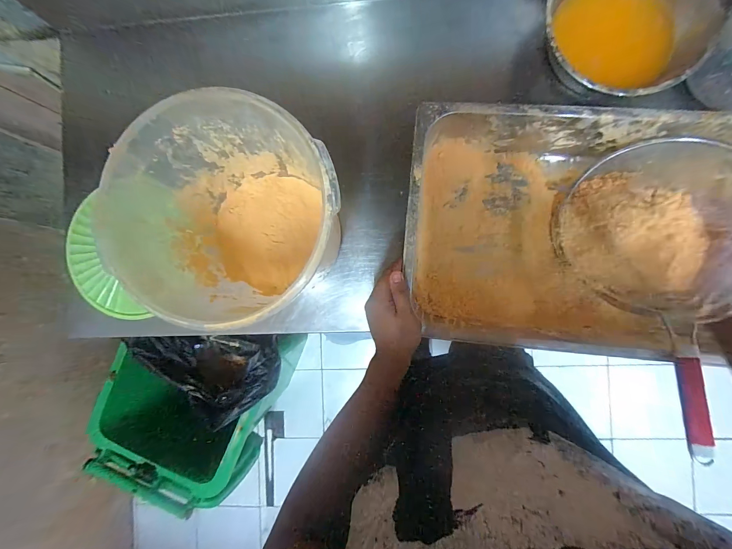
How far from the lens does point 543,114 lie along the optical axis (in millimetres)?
430

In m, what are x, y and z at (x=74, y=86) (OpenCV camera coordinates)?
(-0.589, -0.379, 0.634)

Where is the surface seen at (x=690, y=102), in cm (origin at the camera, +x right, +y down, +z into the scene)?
(52.7, -27.9, 50.9)

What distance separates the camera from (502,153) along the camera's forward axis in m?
0.528

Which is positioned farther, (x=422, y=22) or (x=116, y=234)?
(x=422, y=22)

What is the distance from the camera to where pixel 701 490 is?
0.456 meters

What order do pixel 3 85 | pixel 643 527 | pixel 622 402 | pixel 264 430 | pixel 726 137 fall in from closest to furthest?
1. pixel 643 527
2. pixel 726 137
3. pixel 622 402
4. pixel 3 85
5. pixel 264 430

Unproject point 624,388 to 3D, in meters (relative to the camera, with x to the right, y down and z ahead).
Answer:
(0.478, 0.210, 0.579)

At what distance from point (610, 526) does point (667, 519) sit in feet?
0.102

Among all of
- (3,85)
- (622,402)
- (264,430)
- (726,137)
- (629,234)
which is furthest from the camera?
(264,430)

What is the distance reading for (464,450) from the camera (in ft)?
0.981

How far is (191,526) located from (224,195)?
1.774 meters

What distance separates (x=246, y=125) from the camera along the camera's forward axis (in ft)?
1.289

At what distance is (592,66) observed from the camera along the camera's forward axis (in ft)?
1.703

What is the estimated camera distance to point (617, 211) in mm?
349

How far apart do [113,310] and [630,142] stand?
91.9 cm

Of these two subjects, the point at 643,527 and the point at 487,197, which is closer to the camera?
the point at 643,527

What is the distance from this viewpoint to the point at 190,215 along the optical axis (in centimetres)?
46.0

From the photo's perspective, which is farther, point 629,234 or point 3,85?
point 3,85

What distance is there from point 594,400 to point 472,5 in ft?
2.598

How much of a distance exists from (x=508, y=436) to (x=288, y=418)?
1389 mm

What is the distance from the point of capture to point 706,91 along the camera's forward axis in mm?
484

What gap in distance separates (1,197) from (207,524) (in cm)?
159.5
